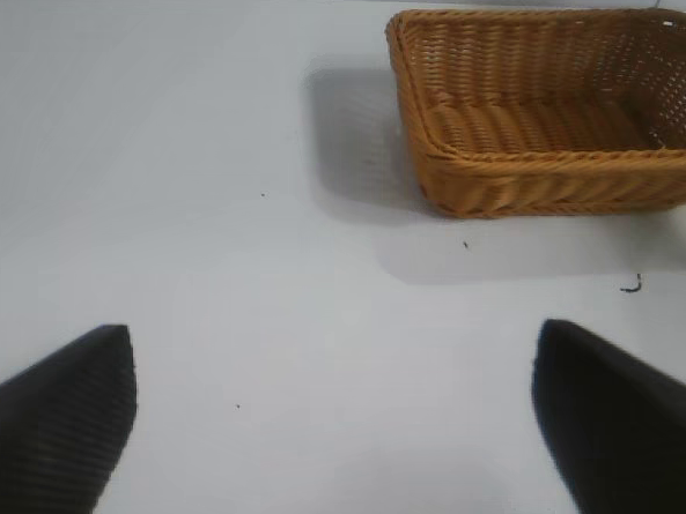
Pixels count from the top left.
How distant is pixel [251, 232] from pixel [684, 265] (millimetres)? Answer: I'd say 336 mm.
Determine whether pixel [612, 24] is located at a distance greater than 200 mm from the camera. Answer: Yes.
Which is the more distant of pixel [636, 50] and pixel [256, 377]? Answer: Farther: pixel [636, 50]
